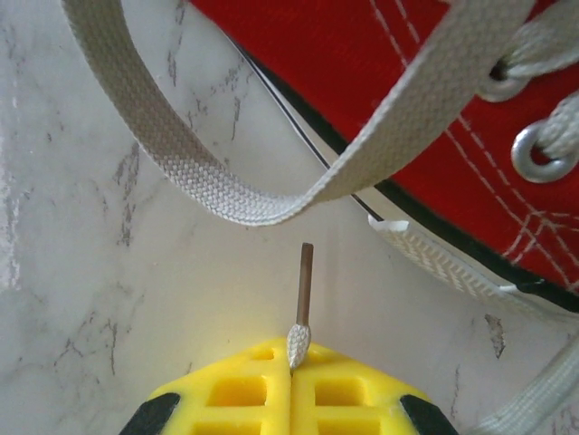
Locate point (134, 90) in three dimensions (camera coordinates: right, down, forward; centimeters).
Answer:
(-2.7, -2.3, 6.2)

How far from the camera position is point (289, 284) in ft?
0.302

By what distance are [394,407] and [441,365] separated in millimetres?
51

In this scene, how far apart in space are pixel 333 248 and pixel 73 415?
7.6cm

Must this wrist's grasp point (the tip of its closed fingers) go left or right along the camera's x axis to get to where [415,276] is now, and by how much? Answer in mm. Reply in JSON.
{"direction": "right", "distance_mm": 34}

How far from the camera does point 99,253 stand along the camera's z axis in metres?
0.083

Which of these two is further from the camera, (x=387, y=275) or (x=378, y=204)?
(x=387, y=275)

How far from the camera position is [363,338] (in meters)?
0.098

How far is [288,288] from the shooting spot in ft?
0.303

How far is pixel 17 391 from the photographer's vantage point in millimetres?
84

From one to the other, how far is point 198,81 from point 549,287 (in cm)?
8.3

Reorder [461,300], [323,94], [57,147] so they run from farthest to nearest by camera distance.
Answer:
[461,300] > [57,147] > [323,94]

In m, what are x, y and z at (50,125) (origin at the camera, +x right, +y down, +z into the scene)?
(-0.053, -0.021, 0.078)

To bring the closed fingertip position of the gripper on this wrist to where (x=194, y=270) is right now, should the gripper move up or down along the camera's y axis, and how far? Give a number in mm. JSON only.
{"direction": "up", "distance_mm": 24}

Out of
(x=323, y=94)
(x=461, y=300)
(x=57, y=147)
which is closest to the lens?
(x=323, y=94)

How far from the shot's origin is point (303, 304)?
9.0 cm

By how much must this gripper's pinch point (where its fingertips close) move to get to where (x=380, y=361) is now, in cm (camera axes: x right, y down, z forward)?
(2.5, 0.3, 0.6)

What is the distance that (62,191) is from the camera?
80 mm

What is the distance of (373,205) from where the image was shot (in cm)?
7.3

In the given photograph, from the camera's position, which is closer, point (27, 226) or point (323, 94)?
point (323, 94)

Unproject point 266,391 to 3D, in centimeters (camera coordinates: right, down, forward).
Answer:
(-0.4, 3.2, 6.7)

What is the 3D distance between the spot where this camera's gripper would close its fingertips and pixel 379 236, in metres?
0.040

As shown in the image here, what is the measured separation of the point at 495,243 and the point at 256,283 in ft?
0.178

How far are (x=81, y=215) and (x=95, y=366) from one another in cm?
3.7

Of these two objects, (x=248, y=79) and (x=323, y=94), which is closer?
(x=323, y=94)

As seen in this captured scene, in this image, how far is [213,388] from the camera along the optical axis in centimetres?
6.9

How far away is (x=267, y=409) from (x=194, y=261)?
0.040 metres
